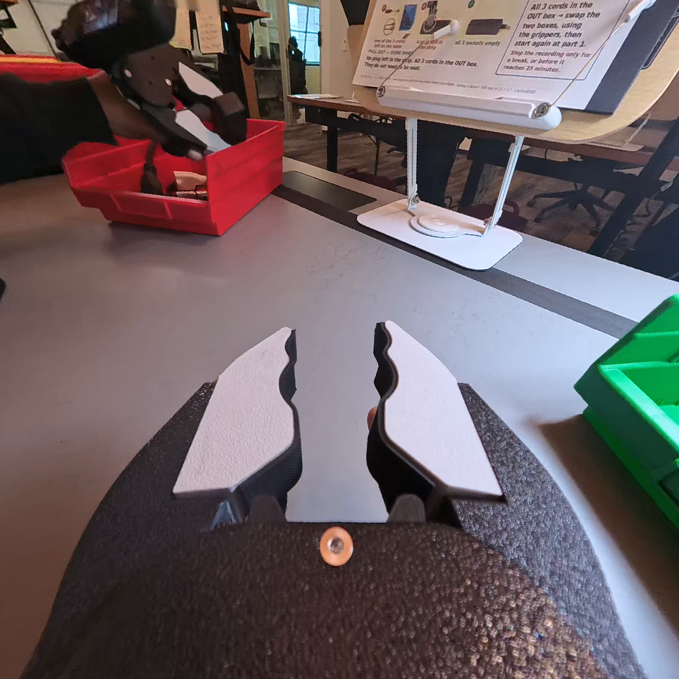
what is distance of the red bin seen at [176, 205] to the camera 0.375 meters.
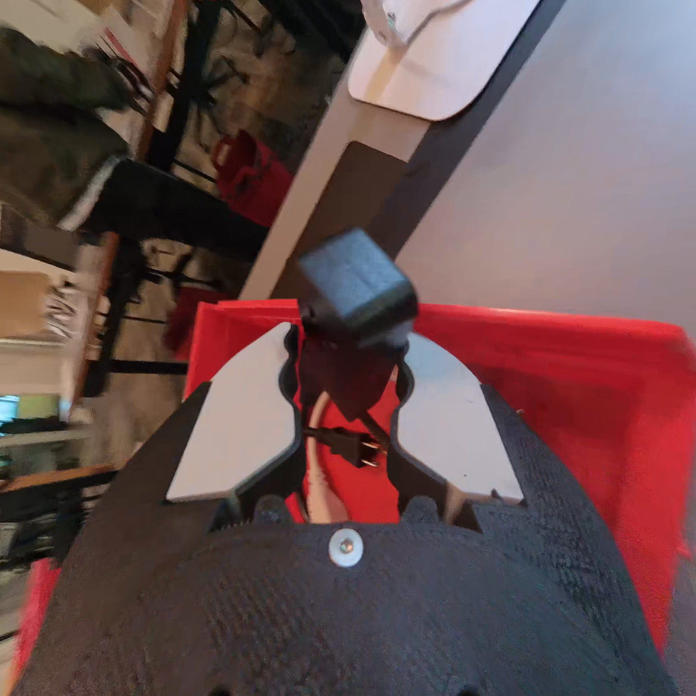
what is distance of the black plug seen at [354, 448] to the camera 0.223 meters.
